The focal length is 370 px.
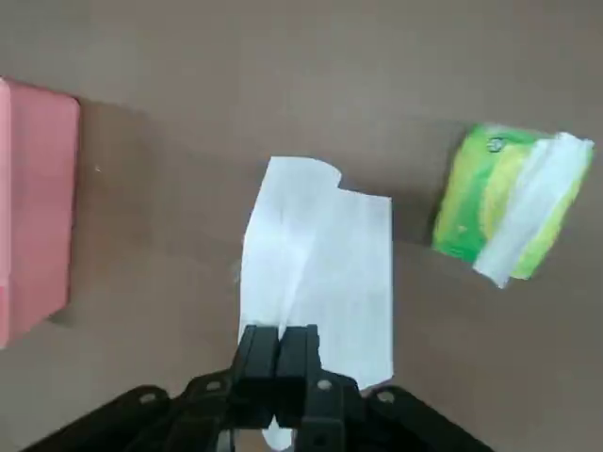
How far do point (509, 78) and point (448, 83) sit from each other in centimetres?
5.8

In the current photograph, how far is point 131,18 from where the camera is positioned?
428mm

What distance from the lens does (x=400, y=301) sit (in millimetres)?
435

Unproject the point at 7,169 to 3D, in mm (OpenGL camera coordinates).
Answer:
(-317, 65, -385)

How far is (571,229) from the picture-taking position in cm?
38.1

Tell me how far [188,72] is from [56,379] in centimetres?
52.0

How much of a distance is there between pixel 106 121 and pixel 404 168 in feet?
1.230

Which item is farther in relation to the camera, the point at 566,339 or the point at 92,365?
the point at 92,365

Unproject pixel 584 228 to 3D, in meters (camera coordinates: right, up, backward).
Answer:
(0.294, 0.002, -0.379)

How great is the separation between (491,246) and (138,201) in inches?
16.57

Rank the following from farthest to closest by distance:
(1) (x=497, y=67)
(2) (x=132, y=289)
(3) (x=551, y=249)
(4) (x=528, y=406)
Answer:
(2) (x=132, y=289) → (4) (x=528, y=406) → (3) (x=551, y=249) → (1) (x=497, y=67)

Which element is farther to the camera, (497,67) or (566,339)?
(566,339)

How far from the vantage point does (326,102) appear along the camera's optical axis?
0.404m

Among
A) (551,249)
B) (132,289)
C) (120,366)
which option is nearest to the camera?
(551,249)

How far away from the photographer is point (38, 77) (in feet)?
1.539

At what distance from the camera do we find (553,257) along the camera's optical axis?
39.1 cm

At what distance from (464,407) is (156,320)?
0.423 meters

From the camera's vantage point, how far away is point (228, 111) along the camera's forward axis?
0.428m

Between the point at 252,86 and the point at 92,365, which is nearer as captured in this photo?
the point at 252,86

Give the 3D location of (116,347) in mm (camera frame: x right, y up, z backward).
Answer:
(-280, -176, -538)

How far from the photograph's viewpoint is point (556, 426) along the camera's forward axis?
1.411ft

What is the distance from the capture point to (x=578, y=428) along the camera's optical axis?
1.396 feet

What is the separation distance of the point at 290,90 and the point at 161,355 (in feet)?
1.331
